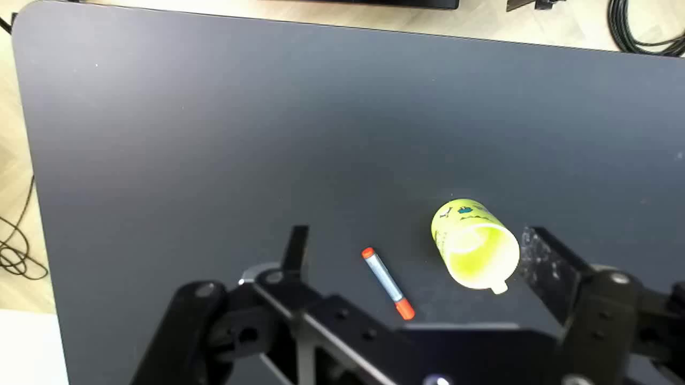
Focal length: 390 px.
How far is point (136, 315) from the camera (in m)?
0.607
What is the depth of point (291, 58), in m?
0.490
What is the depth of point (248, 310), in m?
0.112
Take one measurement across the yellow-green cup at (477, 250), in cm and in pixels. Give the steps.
Real size ≈ 12.2 cm
Edge pixels: (437, 211), (507, 279)
Size in the image = √((507 − 437)² + (279 − 211)²) = 98 px
